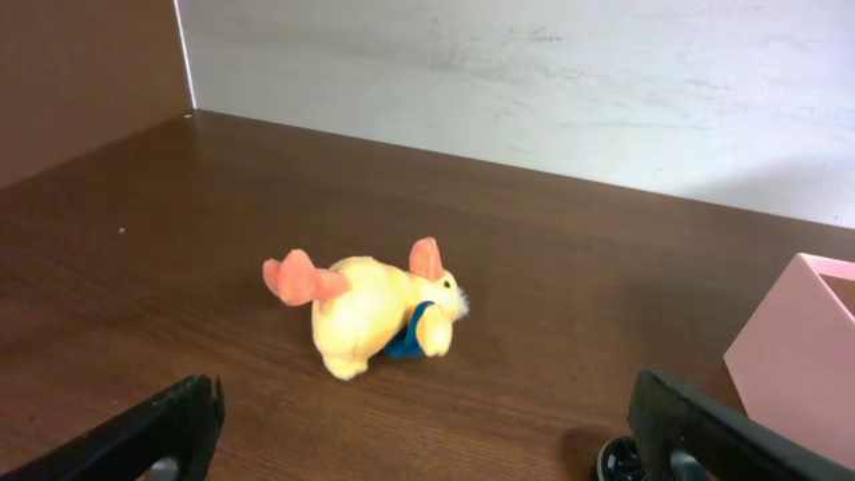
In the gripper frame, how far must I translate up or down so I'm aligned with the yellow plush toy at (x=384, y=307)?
For the arm to point straight at the yellow plush toy at (x=384, y=307), its up/down shift in the gripper's frame is 88 millimeters down.
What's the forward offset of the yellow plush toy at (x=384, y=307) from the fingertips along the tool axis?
The yellow plush toy at (x=384, y=307) is 160 millimeters ahead.
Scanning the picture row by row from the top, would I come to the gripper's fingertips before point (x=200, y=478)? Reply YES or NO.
YES.
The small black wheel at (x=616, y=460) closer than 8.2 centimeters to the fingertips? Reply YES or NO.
NO.
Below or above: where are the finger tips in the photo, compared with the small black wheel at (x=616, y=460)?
The finger tips appear above the small black wheel at (x=616, y=460) in the photo.
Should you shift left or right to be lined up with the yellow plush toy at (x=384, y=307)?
I'm going with left.
